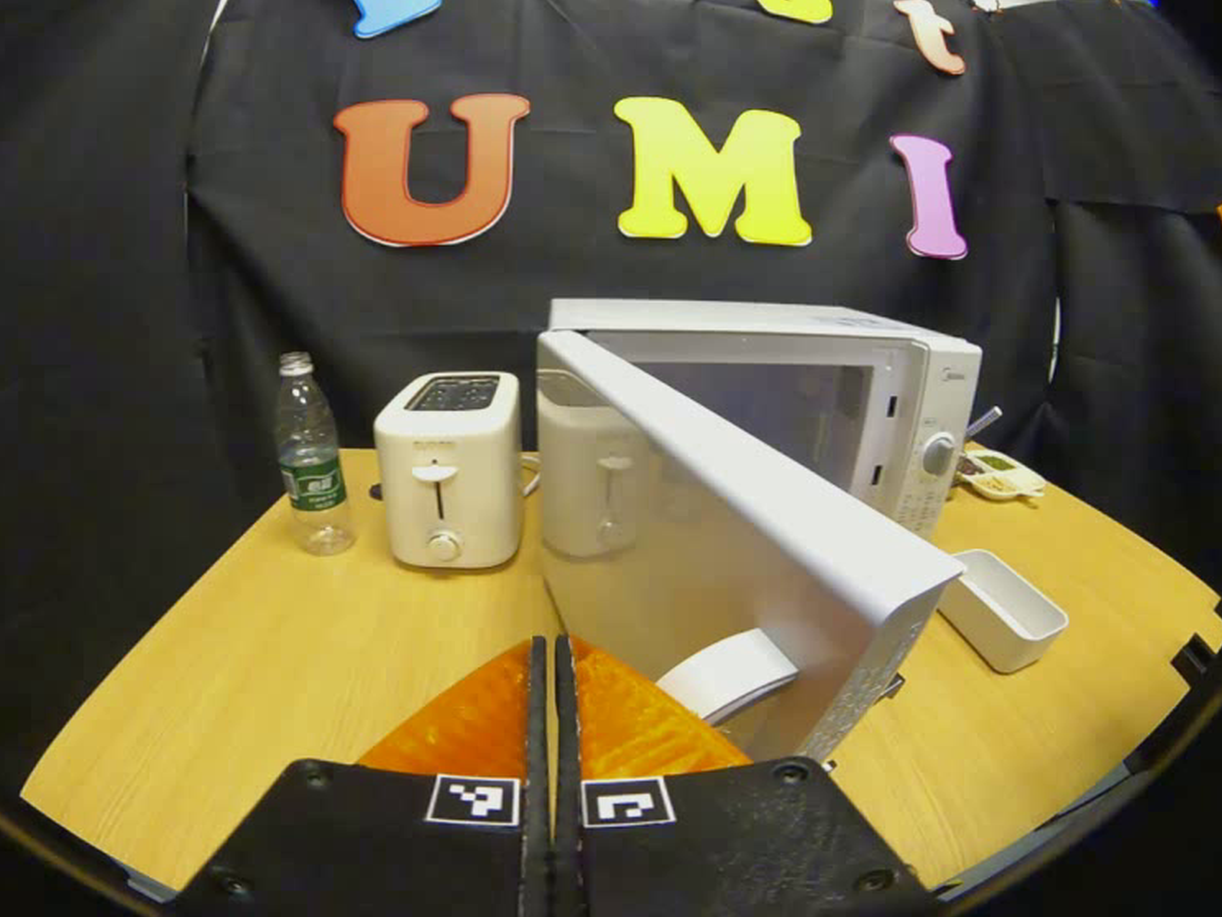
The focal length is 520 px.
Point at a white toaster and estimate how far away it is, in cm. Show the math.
Location: (449, 418)
Endpoints: (381, 473), (517, 467)
Size in the image = sqrt((517 - 381)**2 + (473 - 467)**2) = 136 px
True size ~ 11.4 cm
Distance from the camera = focal length * true size / size in the image = 520 * 11.4 / 136 = 43.6 cm
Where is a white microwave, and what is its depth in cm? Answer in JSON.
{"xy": [836, 382], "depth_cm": 45.9}
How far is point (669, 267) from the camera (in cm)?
78.4
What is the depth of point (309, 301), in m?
0.711
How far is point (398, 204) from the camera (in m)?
0.702
